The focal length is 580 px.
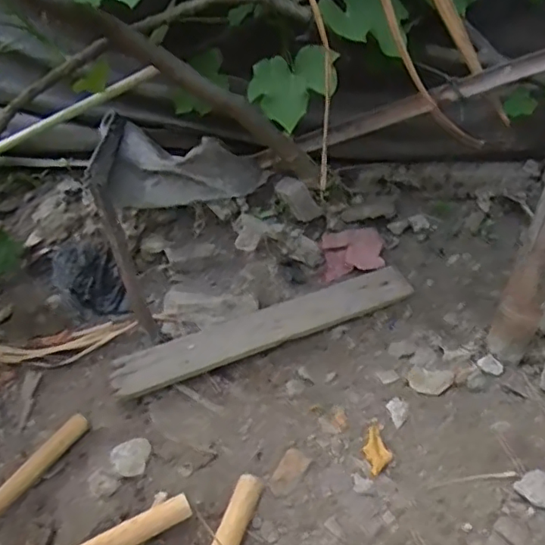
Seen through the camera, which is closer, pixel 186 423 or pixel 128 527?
pixel 128 527

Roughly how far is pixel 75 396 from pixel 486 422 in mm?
725

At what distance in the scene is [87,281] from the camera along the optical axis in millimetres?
1274

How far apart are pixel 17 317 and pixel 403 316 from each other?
0.80 metres

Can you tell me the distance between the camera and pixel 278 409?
100.2 cm

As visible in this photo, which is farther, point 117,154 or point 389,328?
point 117,154

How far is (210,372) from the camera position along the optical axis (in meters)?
1.06

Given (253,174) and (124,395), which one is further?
(253,174)

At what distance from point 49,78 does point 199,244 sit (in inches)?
19.13

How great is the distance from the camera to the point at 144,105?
1325mm

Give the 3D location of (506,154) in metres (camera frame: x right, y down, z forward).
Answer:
(0.507, -0.256, 1.247)

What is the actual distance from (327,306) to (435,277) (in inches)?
9.26

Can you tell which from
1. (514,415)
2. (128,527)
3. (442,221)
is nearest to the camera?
(128,527)

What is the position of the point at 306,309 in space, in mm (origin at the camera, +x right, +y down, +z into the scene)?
(67, 74, 1141)

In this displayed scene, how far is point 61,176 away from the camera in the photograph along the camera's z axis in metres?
1.47

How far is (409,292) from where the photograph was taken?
3.740 feet

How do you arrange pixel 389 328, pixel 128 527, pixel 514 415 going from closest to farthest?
pixel 128 527
pixel 514 415
pixel 389 328

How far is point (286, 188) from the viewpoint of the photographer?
4.252 feet

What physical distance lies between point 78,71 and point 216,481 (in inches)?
28.10

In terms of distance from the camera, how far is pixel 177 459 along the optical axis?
0.94 metres

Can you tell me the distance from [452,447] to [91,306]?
0.77 m

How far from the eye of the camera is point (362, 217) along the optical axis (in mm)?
1275

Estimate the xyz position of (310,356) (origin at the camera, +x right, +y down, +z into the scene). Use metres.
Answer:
(0.071, 0.157, 1.069)
